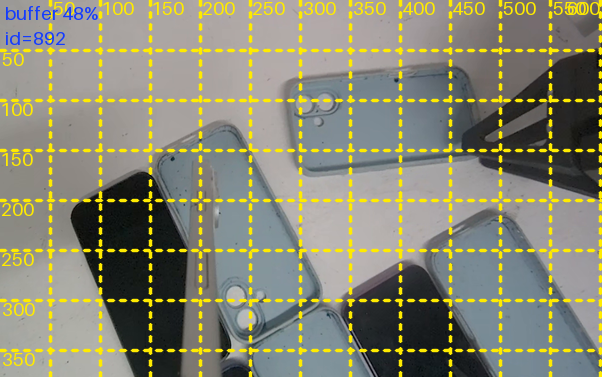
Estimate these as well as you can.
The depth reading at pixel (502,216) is 366 millimeters.
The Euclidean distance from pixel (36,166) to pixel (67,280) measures 91 millimeters.
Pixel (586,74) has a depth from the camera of 292 millimeters.
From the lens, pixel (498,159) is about 332 millimeters away.
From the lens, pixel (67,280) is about 283 millimeters away.
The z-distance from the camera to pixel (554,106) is 304 millimeters.
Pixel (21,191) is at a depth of 290 millimeters.
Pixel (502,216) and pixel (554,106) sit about 92 millimeters from each other.
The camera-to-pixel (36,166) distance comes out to 297 millimeters.
